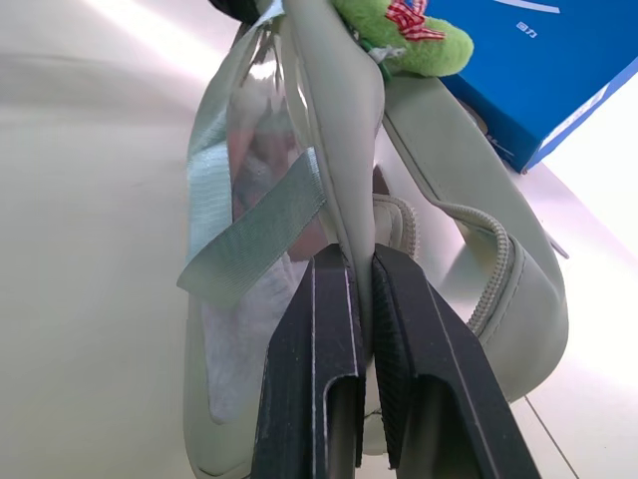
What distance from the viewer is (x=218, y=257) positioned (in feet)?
0.409

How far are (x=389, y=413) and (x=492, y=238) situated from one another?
66 mm

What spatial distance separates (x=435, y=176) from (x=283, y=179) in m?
0.069

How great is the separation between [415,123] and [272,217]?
8.4cm

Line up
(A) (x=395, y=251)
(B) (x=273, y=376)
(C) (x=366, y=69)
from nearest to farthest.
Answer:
(B) (x=273, y=376)
(A) (x=395, y=251)
(C) (x=366, y=69)

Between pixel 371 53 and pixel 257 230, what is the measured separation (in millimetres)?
97

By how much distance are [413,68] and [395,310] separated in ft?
0.440

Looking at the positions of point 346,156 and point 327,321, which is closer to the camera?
point 327,321

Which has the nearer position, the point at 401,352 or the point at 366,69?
the point at 401,352

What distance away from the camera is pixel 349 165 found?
0.096 meters

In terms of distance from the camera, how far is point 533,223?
0.432 ft

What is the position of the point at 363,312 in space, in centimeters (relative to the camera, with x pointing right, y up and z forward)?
(1.0, -1.5, 7.8)

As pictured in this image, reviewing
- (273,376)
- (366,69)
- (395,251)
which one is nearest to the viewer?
(273,376)

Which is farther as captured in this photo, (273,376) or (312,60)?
(312,60)

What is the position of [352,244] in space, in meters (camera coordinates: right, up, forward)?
(0.008, -0.001, 0.084)

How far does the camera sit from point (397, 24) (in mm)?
161

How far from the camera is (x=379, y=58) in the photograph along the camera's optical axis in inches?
6.44

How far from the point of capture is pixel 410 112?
16.2 centimetres

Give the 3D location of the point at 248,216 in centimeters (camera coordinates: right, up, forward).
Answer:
(-1.9, 0.7, 11.4)

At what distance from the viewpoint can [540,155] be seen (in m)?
0.546

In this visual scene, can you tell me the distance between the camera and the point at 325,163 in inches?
3.75

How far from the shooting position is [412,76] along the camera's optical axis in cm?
17.0

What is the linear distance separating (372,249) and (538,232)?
0.248 feet
